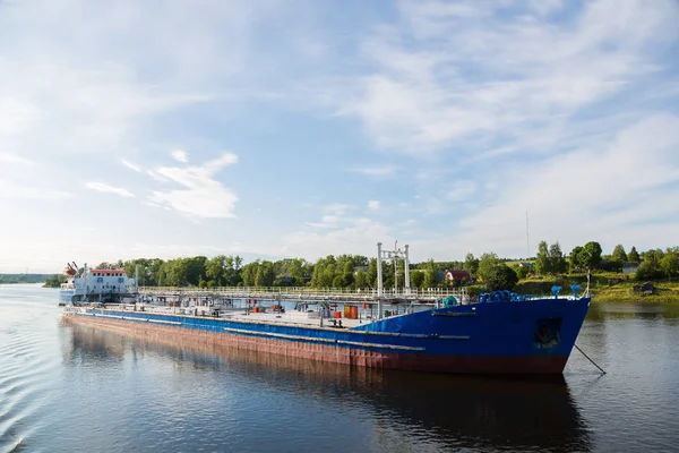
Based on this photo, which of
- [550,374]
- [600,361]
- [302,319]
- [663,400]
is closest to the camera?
[663,400]

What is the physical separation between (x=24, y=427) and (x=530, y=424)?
27.2 m

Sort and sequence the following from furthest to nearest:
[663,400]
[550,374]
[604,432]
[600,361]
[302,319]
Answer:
1. [302,319]
2. [600,361]
3. [550,374]
4. [663,400]
5. [604,432]

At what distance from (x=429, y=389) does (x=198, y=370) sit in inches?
770

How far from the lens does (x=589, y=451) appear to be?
66.4 feet

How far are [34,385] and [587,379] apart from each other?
132 feet

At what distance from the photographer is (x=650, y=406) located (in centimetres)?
2594

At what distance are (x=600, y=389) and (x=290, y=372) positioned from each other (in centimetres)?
2220

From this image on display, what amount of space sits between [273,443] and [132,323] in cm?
4960

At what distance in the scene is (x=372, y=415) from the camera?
25.5 m

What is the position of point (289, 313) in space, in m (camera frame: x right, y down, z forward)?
(-5.98, 10.29, 53.22)

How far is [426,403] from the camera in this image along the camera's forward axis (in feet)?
88.1

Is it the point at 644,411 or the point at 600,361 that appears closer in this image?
the point at 644,411

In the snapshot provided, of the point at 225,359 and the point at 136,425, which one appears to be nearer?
the point at 136,425

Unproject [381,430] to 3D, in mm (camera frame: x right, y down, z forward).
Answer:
(2198, 10581, 23203)

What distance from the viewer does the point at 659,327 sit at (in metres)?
56.1

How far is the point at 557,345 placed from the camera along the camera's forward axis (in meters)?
31.5

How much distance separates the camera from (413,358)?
3353 centimetres

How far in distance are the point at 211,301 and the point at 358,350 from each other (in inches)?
1731

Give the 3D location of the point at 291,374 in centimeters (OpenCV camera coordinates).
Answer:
(-379, 1164, 3531)

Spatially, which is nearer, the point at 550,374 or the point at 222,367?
the point at 550,374

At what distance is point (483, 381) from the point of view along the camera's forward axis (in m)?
31.1

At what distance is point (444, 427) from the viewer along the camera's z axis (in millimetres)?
23344
